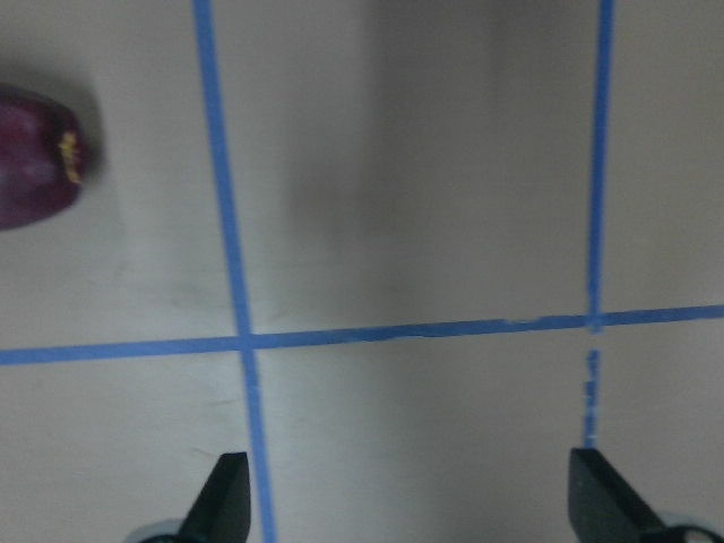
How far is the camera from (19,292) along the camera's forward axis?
0.32 metres

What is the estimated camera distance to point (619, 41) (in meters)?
0.33

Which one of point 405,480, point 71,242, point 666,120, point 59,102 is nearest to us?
point 59,102

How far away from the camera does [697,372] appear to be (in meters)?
0.41

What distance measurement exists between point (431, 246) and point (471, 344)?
7.9cm

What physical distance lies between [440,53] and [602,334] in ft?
0.76

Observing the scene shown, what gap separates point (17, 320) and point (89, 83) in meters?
0.15

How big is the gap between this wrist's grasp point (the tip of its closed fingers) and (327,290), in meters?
0.20

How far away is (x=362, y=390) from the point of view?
37.2 centimetres

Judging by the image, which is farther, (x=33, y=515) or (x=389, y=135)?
(x=33, y=515)

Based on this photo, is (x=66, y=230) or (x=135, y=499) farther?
(x=135, y=499)

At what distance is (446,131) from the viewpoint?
0.33 m

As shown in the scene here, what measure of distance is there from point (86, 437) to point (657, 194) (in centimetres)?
42.4

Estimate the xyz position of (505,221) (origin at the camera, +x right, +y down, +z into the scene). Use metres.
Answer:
(0.094, -0.035, 0.354)

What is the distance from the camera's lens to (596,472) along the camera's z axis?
0.13 m

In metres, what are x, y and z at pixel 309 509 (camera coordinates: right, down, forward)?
(-0.042, 0.177, 0.392)

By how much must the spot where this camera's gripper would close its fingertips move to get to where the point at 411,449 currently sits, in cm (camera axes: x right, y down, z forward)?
(2.2, 7.4, 23.0)

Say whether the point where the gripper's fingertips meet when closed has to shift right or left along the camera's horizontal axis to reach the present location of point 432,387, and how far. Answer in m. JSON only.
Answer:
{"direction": "right", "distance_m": 0.036}

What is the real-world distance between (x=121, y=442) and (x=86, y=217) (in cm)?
15.4

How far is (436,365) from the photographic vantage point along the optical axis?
0.38 m

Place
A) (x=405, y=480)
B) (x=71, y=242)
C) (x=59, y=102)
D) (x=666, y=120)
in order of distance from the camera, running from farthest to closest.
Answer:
(x=405, y=480)
(x=666, y=120)
(x=71, y=242)
(x=59, y=102)

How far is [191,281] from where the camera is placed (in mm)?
334

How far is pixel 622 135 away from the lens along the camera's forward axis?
13.78 inches

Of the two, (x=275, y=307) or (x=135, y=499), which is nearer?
(x=275, y=307)

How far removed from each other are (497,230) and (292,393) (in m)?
0.18

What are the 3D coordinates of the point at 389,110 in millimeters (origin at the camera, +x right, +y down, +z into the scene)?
(15, -101, 324)

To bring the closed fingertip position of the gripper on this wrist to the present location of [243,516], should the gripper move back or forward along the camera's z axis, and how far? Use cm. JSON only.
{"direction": "back", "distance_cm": 1.9}
